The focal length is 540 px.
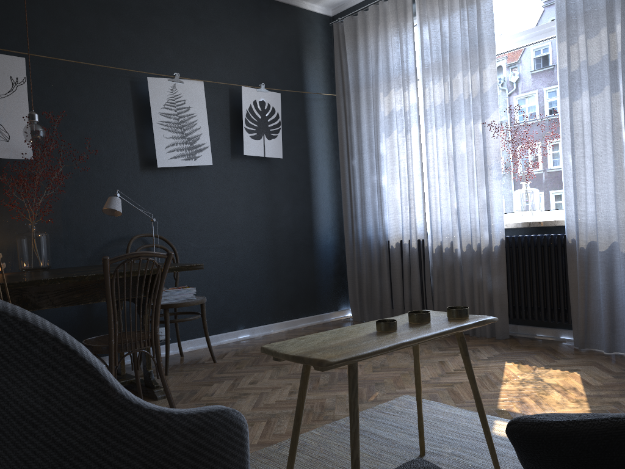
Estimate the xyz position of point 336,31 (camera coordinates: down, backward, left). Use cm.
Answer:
(-195, -499, -22)

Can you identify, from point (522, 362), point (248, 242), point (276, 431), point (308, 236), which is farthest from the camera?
point (308, 236)

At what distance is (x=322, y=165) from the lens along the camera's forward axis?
5.17 meters

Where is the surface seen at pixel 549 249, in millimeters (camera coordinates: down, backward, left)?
(43, -3683, -1610)

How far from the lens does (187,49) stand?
426 centimetres

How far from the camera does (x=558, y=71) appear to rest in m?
3.50

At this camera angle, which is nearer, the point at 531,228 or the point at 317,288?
the point at 531,228

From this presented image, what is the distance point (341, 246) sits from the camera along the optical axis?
209 inches

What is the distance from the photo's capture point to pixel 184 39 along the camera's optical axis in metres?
4.25

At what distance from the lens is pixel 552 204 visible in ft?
13.0

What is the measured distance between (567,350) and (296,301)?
2304mm

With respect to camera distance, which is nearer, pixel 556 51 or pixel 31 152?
pixel 31 152

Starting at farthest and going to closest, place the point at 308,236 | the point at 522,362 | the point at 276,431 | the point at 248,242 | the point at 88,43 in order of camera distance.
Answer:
the point at 308,236
the point at 248,242
the point at 88,43
the point at 522,362
the point at 276,431

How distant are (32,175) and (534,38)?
3637mm

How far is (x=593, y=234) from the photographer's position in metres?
3.40

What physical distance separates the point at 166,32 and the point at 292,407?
3.01 metres

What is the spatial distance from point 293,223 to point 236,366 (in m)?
1.70

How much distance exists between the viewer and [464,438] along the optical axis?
215cm

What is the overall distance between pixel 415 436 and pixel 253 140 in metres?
2.98

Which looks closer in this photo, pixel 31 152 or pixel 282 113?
pixel 31 152

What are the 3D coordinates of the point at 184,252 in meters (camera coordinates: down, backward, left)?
(0.07, -4.20, 1.00)

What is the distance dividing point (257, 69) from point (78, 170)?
1.81 metres

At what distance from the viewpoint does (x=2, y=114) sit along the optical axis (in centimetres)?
332
